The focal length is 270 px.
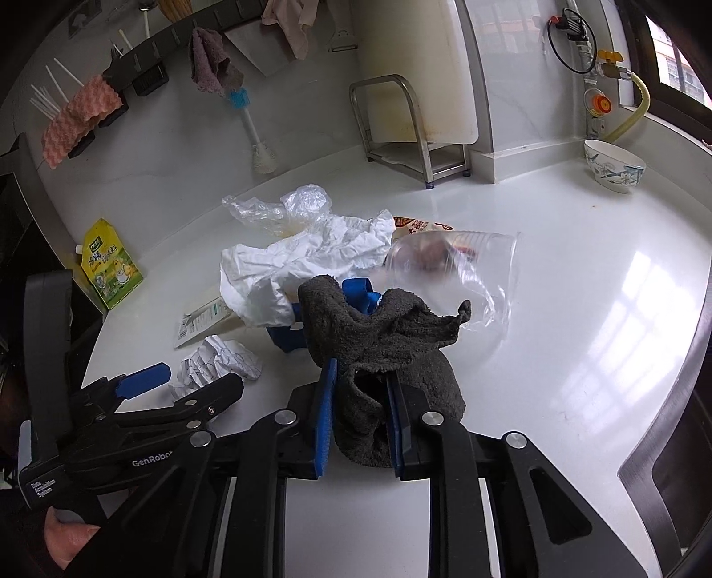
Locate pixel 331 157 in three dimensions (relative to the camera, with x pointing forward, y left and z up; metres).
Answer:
(0.483, 0.050, 0.287)

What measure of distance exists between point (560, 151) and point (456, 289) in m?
0.39

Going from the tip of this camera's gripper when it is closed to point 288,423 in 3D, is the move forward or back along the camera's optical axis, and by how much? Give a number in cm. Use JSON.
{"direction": "back", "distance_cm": 5.5}

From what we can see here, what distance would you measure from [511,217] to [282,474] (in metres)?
0.31

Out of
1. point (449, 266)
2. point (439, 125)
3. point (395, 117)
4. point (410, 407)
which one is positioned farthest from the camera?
point (395, 117)

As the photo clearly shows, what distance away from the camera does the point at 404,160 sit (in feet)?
1.28

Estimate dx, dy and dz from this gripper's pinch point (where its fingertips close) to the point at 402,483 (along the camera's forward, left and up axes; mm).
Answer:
(-1, -24, -64)

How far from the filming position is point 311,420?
79mm

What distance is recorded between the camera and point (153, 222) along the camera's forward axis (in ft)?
1.38

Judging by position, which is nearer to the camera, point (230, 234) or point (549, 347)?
point (549, 347)

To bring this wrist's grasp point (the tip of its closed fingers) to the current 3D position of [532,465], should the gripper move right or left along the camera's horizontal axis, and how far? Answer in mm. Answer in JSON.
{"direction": "right", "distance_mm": 46}

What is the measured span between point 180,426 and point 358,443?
0.285ft

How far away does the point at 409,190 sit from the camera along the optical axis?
14.24 inches

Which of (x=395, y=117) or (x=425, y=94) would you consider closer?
(x=425, y=94)

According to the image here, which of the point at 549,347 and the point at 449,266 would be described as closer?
the point at 549,347

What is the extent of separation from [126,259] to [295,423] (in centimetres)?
59.1

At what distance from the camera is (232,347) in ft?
0.63

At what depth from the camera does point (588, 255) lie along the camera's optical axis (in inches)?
7.71

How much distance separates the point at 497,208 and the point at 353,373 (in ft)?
0.91

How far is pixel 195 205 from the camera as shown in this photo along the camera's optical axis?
0.44m

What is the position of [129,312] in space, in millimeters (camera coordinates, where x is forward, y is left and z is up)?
(371, 416, -17)

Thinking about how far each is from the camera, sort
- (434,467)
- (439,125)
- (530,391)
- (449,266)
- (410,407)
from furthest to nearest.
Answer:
(439,125) > (449,266) > (530,391) > (410,407) > (434,467)

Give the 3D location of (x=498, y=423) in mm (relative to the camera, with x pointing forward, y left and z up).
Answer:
(135, -84, -71)

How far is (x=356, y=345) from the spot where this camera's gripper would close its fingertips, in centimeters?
1.9

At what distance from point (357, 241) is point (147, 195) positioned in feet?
1.58

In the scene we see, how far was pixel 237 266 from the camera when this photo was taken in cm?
18.7

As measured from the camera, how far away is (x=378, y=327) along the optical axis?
122 millimetres
